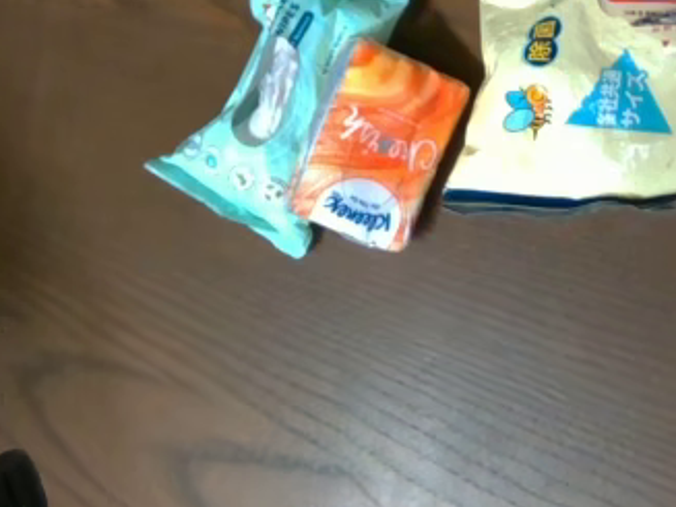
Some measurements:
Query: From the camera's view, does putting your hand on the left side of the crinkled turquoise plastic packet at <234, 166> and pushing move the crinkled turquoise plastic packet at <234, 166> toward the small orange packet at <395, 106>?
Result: Yes
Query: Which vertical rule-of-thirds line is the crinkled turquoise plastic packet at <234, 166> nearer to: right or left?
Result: Left
